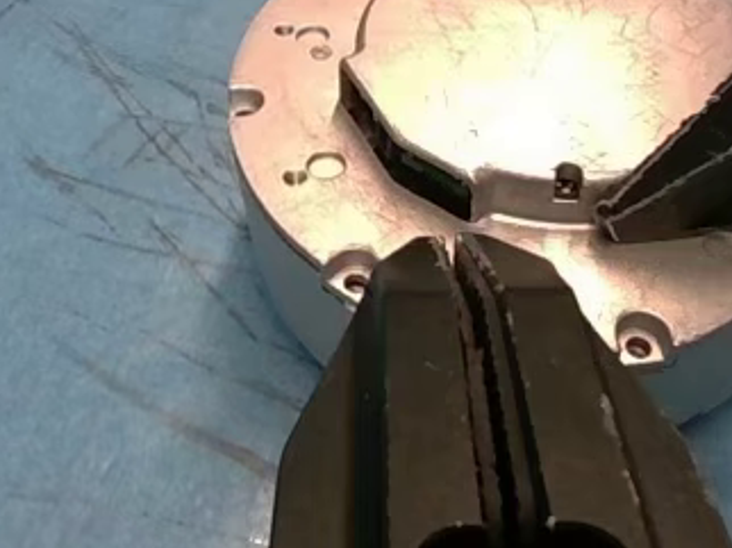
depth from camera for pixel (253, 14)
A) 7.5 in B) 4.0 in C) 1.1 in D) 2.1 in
A
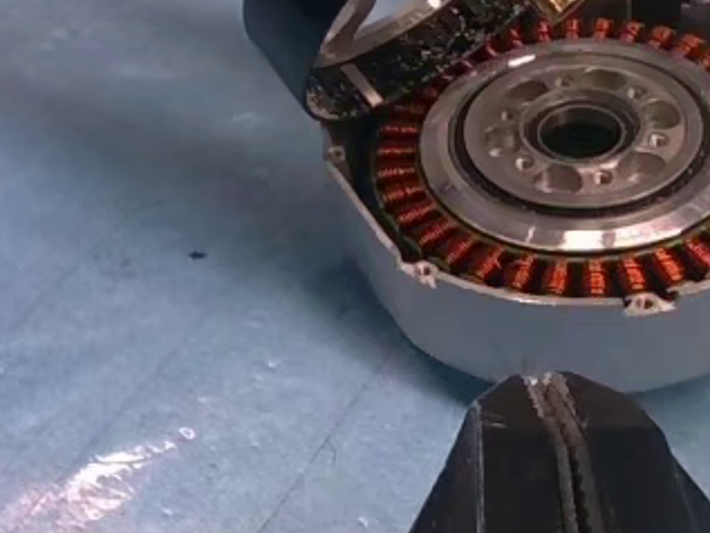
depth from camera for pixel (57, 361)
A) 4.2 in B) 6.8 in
B
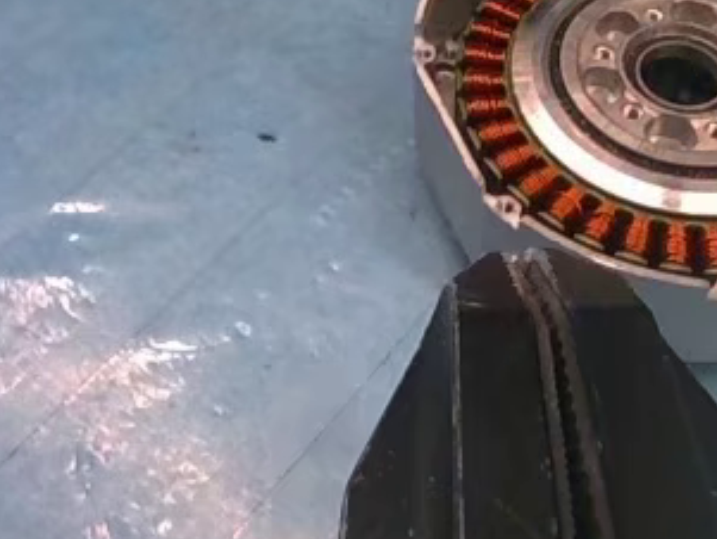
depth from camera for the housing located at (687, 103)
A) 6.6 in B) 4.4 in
A
